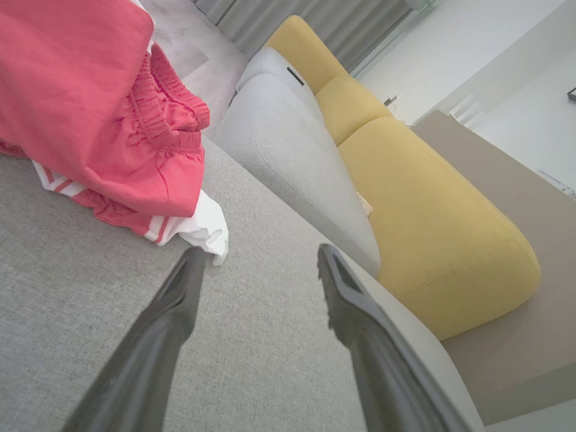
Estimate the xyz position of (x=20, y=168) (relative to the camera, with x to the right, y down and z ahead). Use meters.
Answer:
(-0.177, -0.032, 0.174)

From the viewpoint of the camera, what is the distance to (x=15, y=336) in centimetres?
12.7

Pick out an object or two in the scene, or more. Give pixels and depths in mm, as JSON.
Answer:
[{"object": "garment", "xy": [73, 108], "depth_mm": 143}]

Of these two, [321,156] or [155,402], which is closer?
[155,402]

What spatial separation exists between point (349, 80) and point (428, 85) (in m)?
0.605

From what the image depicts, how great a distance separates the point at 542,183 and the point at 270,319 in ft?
4.279

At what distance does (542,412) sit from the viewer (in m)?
0.926

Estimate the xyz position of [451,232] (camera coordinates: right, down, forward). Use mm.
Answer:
(471, 49, 888)

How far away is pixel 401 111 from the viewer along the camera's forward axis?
2191mm

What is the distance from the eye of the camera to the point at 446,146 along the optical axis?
1638 millimetres

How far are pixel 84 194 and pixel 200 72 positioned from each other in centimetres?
190.1

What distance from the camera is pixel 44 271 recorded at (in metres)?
0.153

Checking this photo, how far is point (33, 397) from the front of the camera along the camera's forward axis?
121 millimetres

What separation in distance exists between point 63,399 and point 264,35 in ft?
12.738

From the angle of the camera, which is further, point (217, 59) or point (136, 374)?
point (217, 59)

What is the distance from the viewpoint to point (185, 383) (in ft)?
0.585

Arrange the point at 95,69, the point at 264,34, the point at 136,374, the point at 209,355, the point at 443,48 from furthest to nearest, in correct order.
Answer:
the point at 264,34
the point at 443,48
the point at 209,355
the point at 95,69
the point at 136,374

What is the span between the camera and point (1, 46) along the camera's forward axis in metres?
0.135
